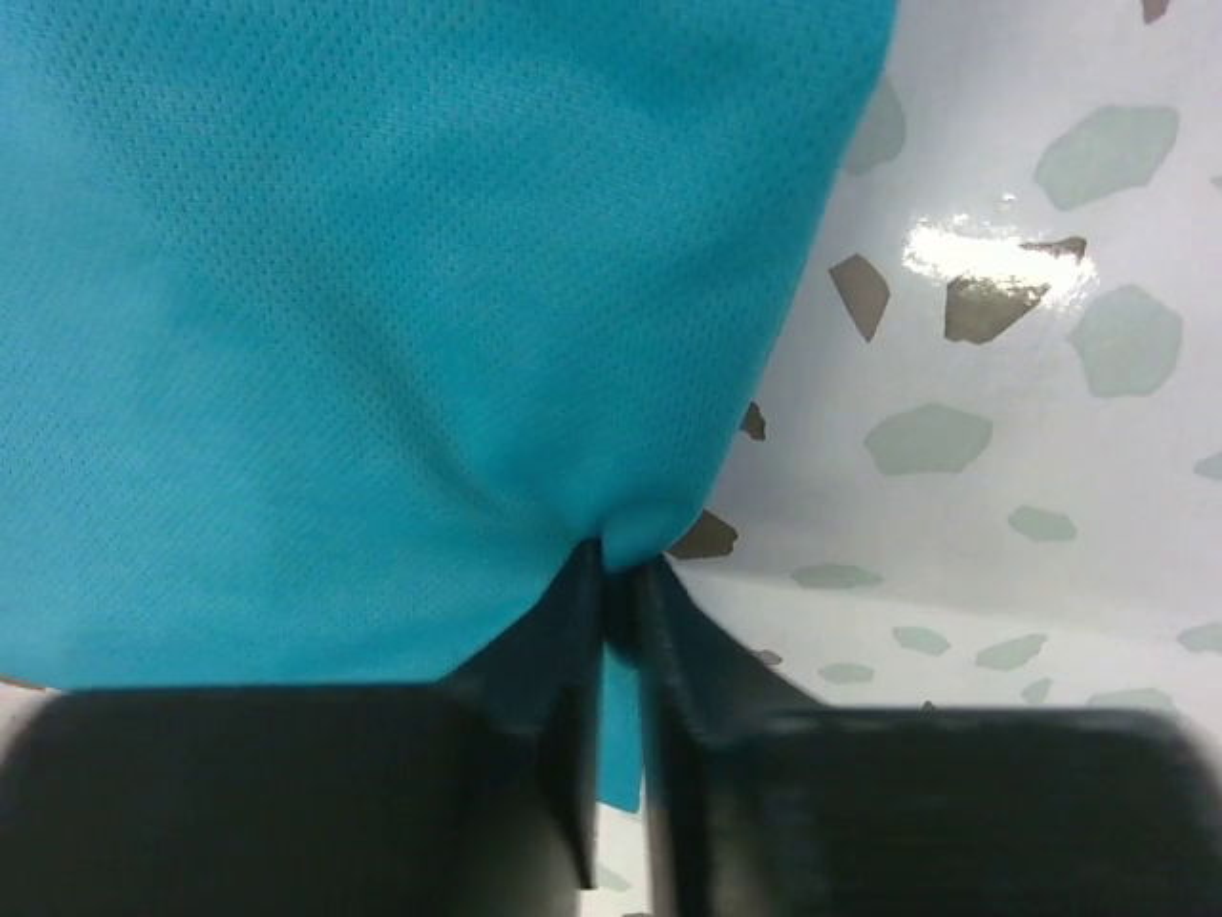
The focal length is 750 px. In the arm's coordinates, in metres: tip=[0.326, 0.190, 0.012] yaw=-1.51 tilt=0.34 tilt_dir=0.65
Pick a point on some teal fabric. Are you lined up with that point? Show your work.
Teal fabric: pixel (396, 297)
Spot straight below the gripper: (619, 560)
Gap right in the picture ≈ -0.034 m
Gap up in the picture ≈ 0.055 m
Picture right, in the arm's axes = (cos(yaw), sin(yaw)) = (cos(-1.51), sin(-1.51)) = (0.061, -0.998)
Picture up, in the arm's axes = (-sin(yaw), cos(yaw)) = (0.998, 0.061)
Move = gap right × picture right + gap up × picture up = -0.034 × (0.061, -0.998) + 0.055 × (0.998, 0.061) = (0.053, 0.037) m
Target = tip + move = (0.326, 0.190) + (0.053, 0.037) = (0.379, 0.227) m
Distance to move = √(0.053² + 0.037²) = 0.065 m
Lined up (within 0.02 m)? 0.065 ≥ 0.02, so no
